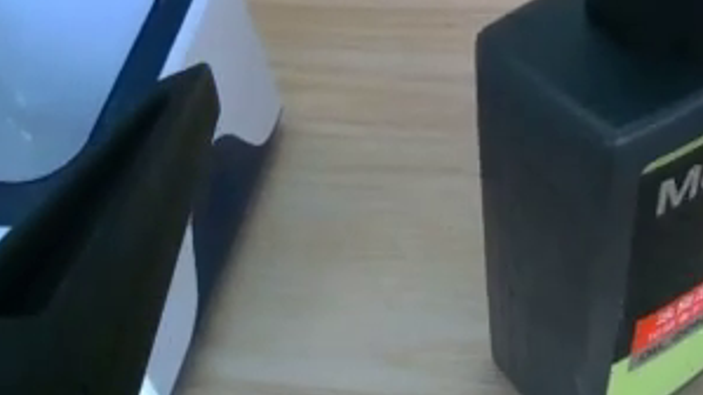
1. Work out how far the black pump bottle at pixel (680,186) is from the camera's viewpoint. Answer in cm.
Approx. 11.2 cm
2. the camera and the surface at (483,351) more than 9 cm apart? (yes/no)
Yes
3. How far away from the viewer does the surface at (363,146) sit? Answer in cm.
Approx. 23.7 cm
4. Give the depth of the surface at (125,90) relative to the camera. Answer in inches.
Approx. 7.2 in
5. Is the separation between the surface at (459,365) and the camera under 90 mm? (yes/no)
No
